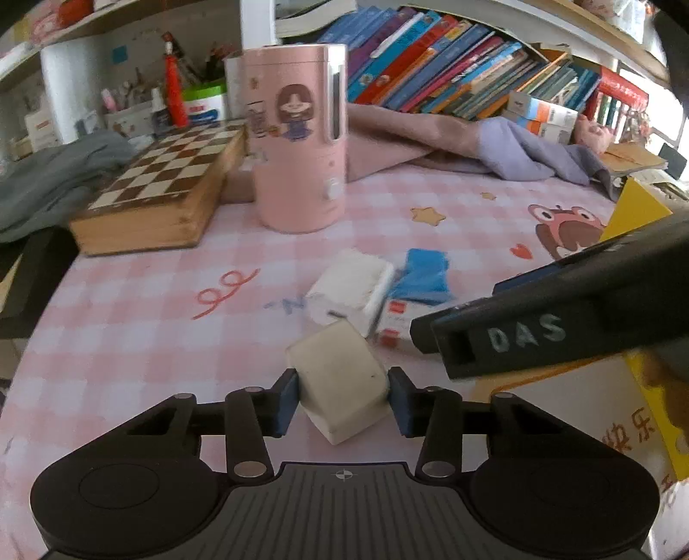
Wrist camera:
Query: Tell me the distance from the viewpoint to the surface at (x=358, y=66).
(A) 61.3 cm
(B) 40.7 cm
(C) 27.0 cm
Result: B
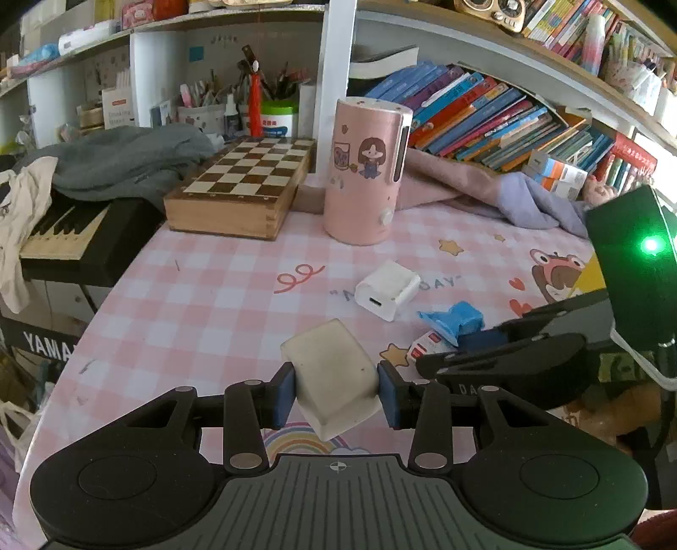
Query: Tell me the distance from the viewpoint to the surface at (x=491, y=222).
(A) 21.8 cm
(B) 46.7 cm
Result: B
